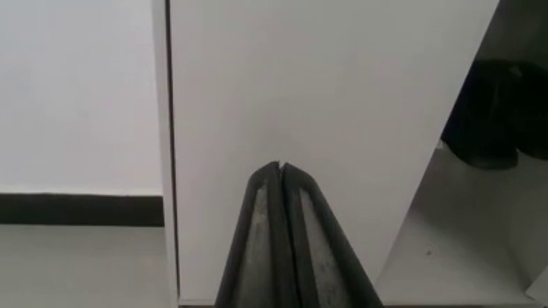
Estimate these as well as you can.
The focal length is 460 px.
estimated depth of point (354, 177) - 423 millimetres
depth excess of point (53, 155) over point (246, 149) - 292 millimetres
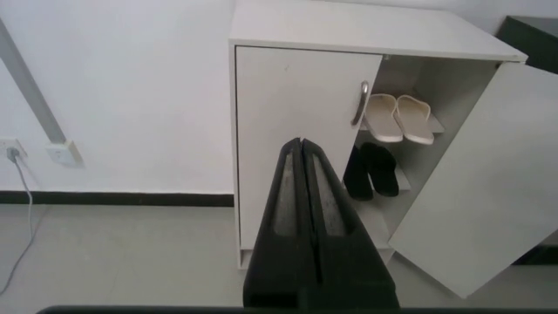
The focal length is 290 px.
estimated depth of point (34, 292) - 835 millimetres
depth excess of point (140, 185) over point (359, 180) - 204 millimetres
